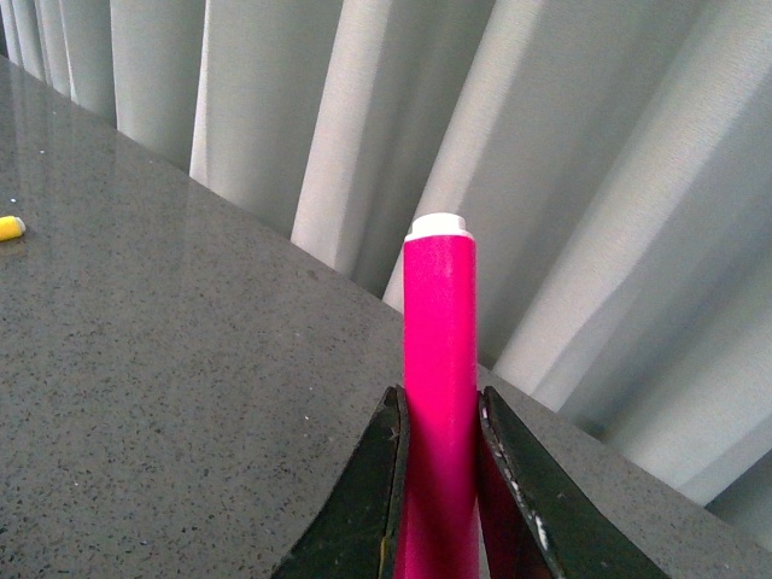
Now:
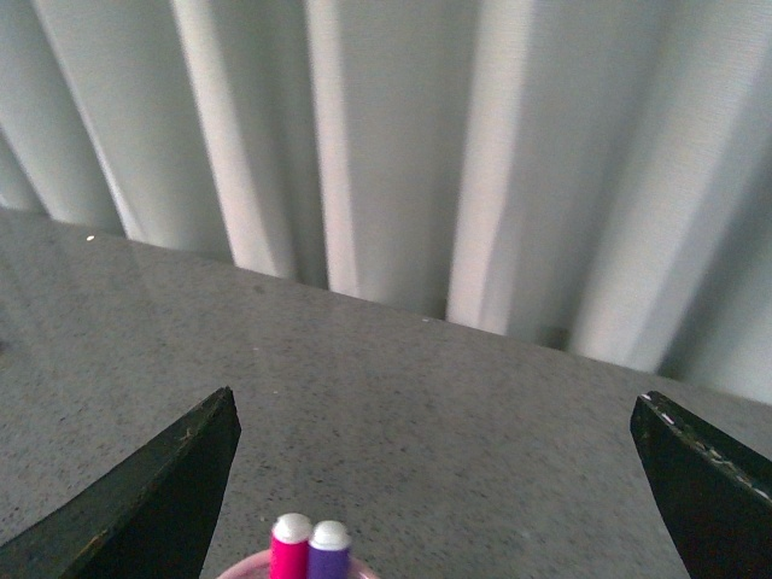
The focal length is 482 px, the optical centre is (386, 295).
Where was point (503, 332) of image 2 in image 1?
[557, 410]
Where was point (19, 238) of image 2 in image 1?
[79, 135]
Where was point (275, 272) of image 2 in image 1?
[333, 262]
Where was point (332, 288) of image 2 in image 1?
[387, 300]
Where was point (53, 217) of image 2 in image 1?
[118, 128]
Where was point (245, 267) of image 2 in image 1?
[302, 247]
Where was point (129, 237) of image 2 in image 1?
[192, 174]
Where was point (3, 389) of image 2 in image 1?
[16, 279]
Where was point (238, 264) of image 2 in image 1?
[295, 241]
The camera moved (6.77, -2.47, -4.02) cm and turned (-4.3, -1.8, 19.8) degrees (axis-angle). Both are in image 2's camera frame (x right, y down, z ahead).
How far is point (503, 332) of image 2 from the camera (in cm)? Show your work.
Same point in image 1: (557, 410)
Lens distortion: small
Without the rotation = (557, 410) rotated by (4.3, 1.8, -19.8) degrees = (595, 307)
Shift in x = 595 - 503 = 92 px
Pixels from centre = 595 - 386 = 209 px
Depth = (focal length * move right - pixels from centre * move ahead) / shift = (482 * 6.77 - 209 * (-4.02)) / 92 = (3263.14 - (-840.18)) / 92 = 4103.32 / 92 = 44.6 cm
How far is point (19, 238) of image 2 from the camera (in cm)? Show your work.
Same point in image 1: (79, 135)
Lens distortion: small
Without the rotation = (79, 135) rotated by (4.3, 1.8, -19.8) degrees = (52, 211)
Shift in x = 52 - 19 = 33 px
Pixels from centre = 52 - 386 = -334 px
Depth = (focal length * move right - pixels from centre * move ahead) / shift = (482 * 6.77 - (-334) * (-4.02)) / 33 = (3263.14 - 1342.68) / 33 = 1920.46 / 33 = 58.2 cm
